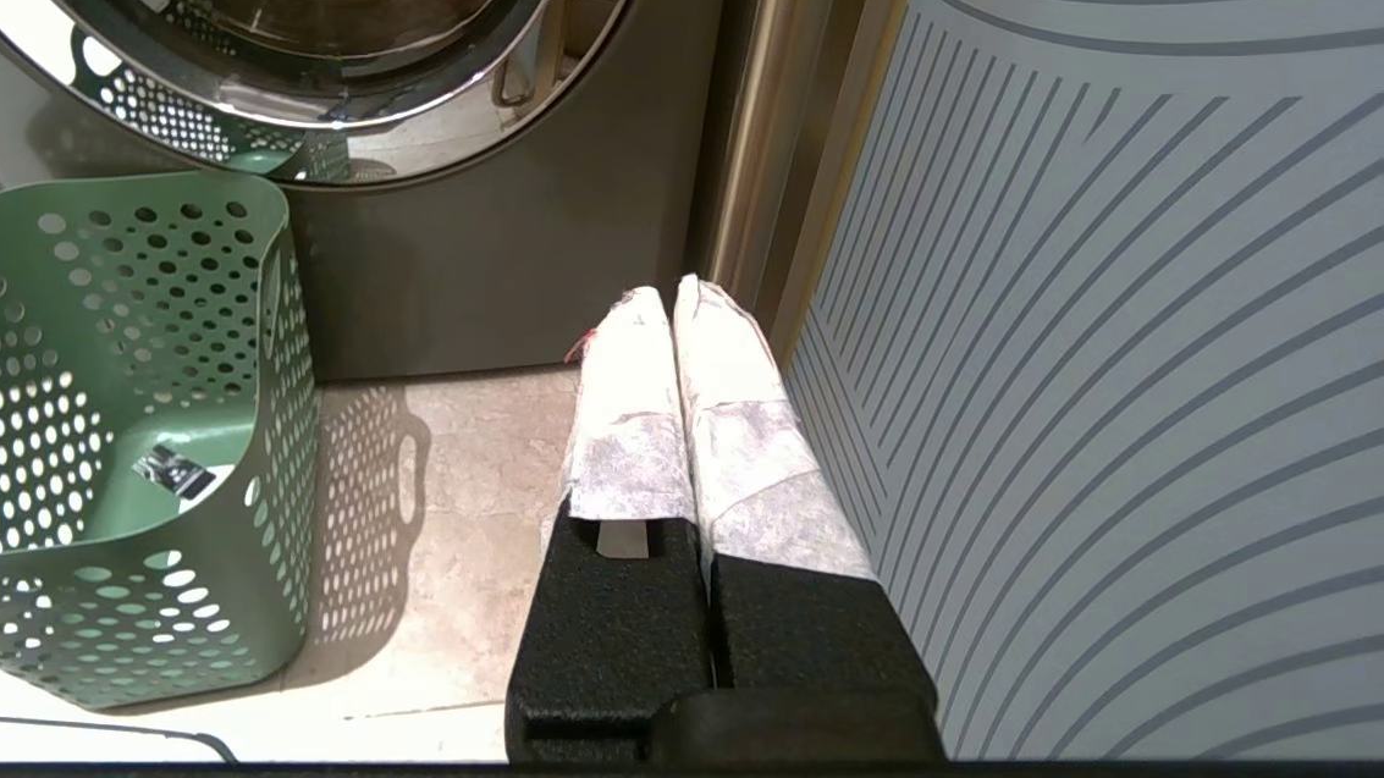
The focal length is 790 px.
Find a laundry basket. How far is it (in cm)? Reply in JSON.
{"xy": [99, 354], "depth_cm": 78.8}
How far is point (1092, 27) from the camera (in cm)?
22.1
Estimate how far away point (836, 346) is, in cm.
41.6
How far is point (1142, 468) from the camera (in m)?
0.217
